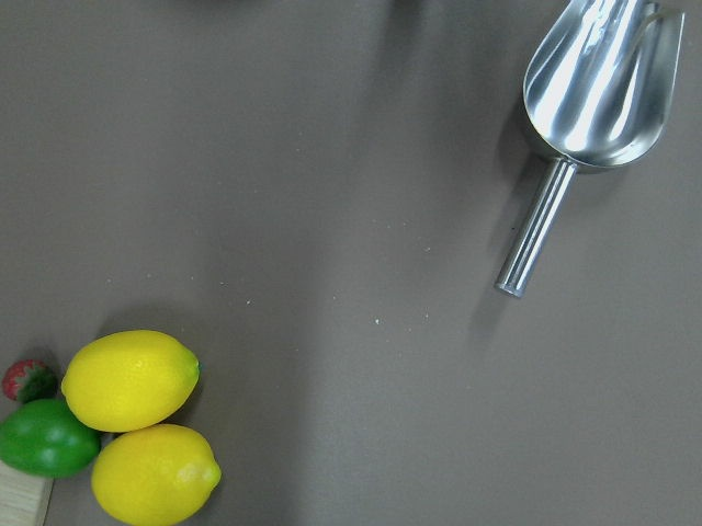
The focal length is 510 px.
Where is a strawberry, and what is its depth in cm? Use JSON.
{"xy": [30, 380], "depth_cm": 36.1}
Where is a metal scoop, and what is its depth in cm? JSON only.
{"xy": [600, 71], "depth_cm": 34.7}
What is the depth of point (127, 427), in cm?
33.5
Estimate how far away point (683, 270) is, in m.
0.368
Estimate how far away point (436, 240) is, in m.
0.374
